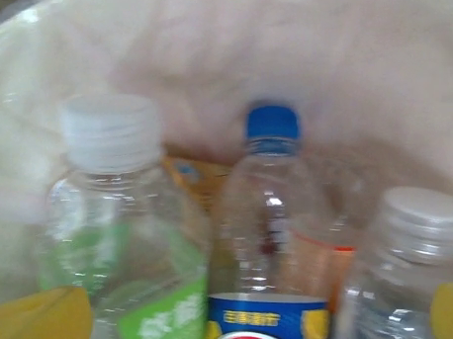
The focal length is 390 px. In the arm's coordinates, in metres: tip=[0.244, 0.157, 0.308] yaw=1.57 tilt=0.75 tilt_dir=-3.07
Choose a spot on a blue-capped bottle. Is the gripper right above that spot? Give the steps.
Blue-capped bottle: pixel (270, 287)
Spot straight below the gripper: (271, 291)
Error right in the picture ≈ 0.000 m
Error up in the picture ≈ 0.002 m
Picture right, in the arm's axes = (cos(yaw), sin(yaw)) = (cos(1.57), sin(1.57)) = (0.001, 1.000)
Picture up, in the arm's axes = (-sin(yaw), cos(yaw)) = (-1.000, 0.001)
Move = error right × picture right + error up × picture up = 0.000 × (0.001, 1.000) + 0.002 × (-1.000, 0.001) = (-0.002, 0.000) m
New position = tip + move = (0.244, 0.157) + (-0.002, 0.000) = (0.242, 0.157) m
Distance to move = √((-0.002)² + 0.000²) = 0.002 m
Lined up (within 0.02 m)? 0.002 < 0.02, so yes
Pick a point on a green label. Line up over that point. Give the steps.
Green label: pixel (162, 333)
Spot straight below the gripper: (271, 291)
Error right in the picture ≈ -0.039 m
Error up in the picture ≈ -0.014 m
Picture right, in the arm's axes = (cos(yaw), sin(yaw)) = (cos(1.57), sin(1.57)) = (0.001, 1.000)
Picture up, in the arm's axes = (-sin(yaw), cos(yaw)) = (-1.000, 0.001)
Move = error right × picture right + error up × picture up = -0.039 × (0.001, 1.000) + (-0.014) × (-1.000, 0.001) = (0.014, -0.039) m
New position = tip + move = (0.244, 0.157) + (0.014, -0.039) = (0.258, 0.118) m
Distance to move = √(0.014² + (-0.039)²) = 0.041 m
Lined up before the move (within 0.02 m)? 0.041 ≥ 0.02, so no
